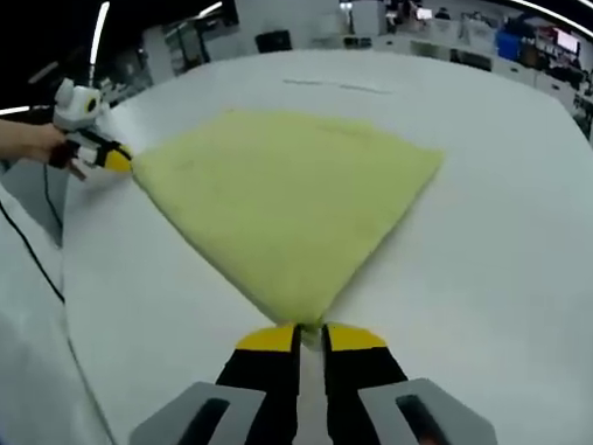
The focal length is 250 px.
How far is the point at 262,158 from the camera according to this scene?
260mm

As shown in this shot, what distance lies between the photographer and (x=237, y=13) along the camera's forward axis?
2492mm

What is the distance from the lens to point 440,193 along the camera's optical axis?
0.606 feet

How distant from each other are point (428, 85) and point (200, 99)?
0.579 meters

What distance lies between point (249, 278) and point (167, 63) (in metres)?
7.042

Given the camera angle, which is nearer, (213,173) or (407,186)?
(407,186)

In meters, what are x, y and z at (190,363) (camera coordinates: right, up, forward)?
(-0.063, -0.083, 0.120)

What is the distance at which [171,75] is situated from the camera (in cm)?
507.3

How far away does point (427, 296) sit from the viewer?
0.127m

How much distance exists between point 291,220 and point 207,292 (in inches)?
3.23

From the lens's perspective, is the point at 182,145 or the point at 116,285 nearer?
the point at 116,285

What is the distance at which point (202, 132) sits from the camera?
0.363 m

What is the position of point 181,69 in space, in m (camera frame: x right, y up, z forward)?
(-3.129, 4.017, 5.157)

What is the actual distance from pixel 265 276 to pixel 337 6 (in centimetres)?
377.1

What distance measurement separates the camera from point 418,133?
26.3 centimetres

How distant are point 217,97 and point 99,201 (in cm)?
40.7

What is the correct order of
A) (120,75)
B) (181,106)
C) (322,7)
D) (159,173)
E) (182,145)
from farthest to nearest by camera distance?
(120,75)
(322,7)
(181,106)
(182,145)
(159,173)

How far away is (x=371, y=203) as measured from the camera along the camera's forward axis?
0.182 metres

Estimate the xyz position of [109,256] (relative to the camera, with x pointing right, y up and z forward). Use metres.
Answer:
(-0.192, -0.035, 0.199)

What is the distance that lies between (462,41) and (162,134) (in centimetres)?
239.9

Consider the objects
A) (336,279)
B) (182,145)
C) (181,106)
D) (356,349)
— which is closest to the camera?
(356,349)

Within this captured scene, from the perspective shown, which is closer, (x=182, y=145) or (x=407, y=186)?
(x=407, y=186)

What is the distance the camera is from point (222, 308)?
0.145m
